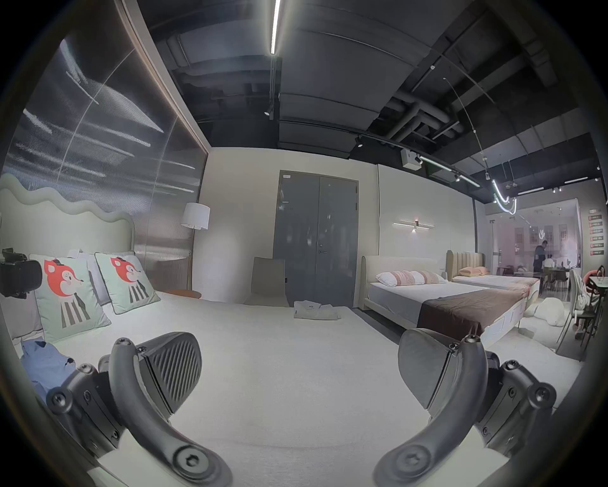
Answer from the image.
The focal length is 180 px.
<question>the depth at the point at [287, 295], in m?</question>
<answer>Approximately 2.882 m</answer>
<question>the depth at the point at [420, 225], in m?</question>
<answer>Approximately 3.279 m</answer>
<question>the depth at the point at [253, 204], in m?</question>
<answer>Approximately 2.853 m</answer>
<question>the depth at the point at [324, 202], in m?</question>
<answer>Approximately 3.034 m</answer>
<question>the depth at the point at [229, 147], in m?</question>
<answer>Approximately 2.839 m</answer>
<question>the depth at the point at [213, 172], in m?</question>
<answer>Approximately 2.775 m</answer>
